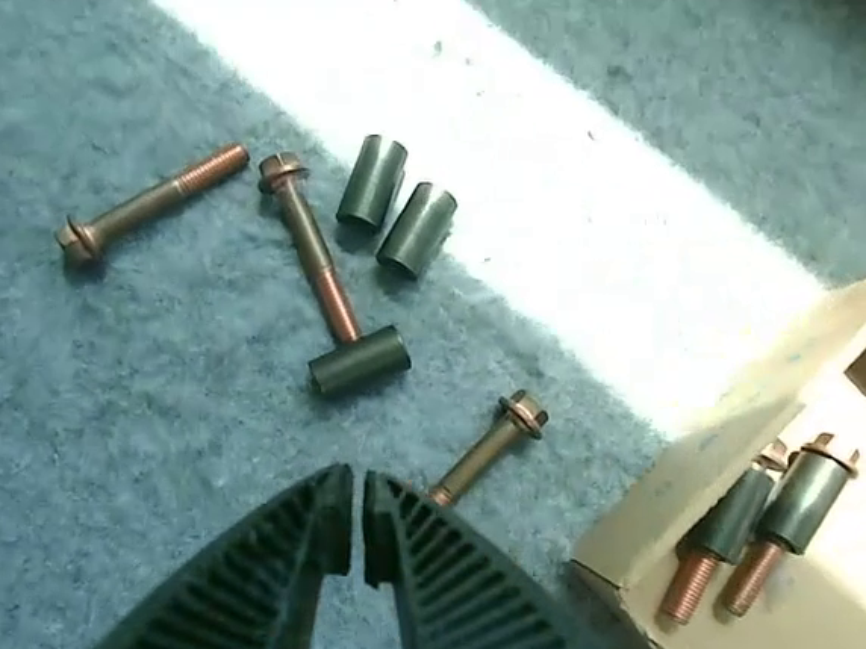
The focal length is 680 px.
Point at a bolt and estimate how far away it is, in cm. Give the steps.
Position in the image: (82, 241)
Opposite edges: (63, 248), (246, 164)
Apparent size = √((246 - 63)² + (248 - 164)²) = 201 px
Actual size ≈ 7.2 cm
Distance from the camera = focal length · actual size / apparent size = 680 · 7.2 / 201 = 24.4 cm
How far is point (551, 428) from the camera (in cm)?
25.9
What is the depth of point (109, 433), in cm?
24.5
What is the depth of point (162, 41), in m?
0.268
